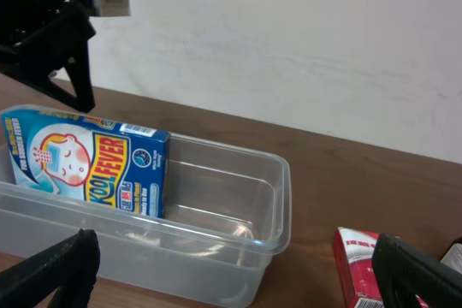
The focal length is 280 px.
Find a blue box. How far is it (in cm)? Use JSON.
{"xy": [90, 158], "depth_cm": 28.7}
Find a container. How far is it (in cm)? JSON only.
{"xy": [195, 256], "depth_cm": 21.8}
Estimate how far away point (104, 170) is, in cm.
29.1
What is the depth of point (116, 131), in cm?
27.5
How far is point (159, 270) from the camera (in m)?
0.238
